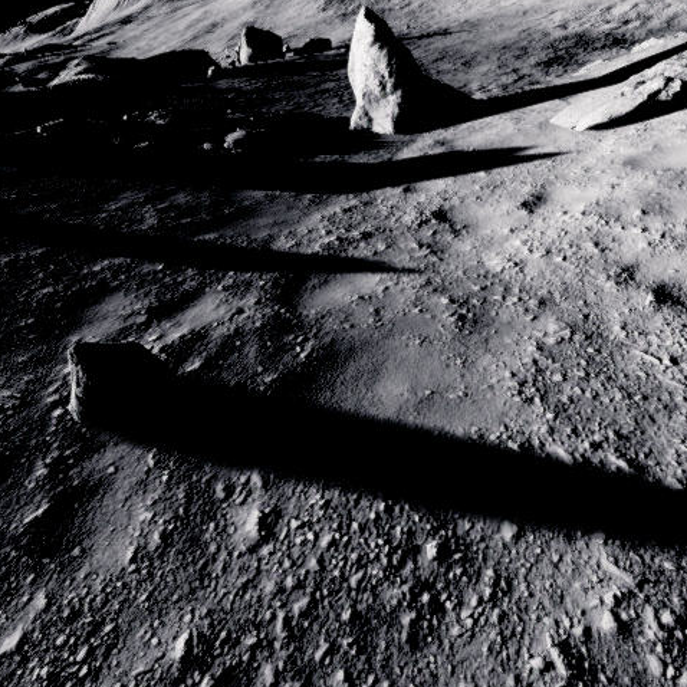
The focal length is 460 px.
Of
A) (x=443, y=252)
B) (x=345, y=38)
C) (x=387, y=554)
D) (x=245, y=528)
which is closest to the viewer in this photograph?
(x=387, y=554)

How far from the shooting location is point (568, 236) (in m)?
4.35

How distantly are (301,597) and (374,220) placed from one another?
4.83 m

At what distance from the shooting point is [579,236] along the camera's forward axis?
4298 millimetres

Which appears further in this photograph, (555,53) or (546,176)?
(555,53)

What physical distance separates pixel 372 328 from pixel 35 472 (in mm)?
2443

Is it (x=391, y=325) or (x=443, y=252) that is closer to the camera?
(x=391, y=325)

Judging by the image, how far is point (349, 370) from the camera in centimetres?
325

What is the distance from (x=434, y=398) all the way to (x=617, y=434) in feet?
3.25

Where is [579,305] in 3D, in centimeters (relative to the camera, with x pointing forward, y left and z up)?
(360, -181, 30)

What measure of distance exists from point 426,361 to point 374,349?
1.30 feet

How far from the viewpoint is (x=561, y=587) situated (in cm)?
194

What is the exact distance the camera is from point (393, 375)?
3155 millimetres

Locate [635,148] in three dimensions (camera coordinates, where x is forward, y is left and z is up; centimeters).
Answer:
(567, -356, 239)

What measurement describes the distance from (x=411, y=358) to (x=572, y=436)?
1.12 m

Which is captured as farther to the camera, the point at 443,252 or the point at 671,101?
the point at 671,101

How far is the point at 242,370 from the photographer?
11.0 feet

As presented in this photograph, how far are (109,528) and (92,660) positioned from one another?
2.03ft

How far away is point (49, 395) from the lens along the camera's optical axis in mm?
3286

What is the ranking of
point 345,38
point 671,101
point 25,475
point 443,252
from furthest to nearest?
point 345,38 → point 671,101 → point 443,252 → point 25,475

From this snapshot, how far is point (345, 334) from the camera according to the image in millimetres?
3629

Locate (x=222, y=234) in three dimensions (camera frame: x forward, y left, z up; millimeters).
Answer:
(5945, 1605, 1435)

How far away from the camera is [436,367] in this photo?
319 cm
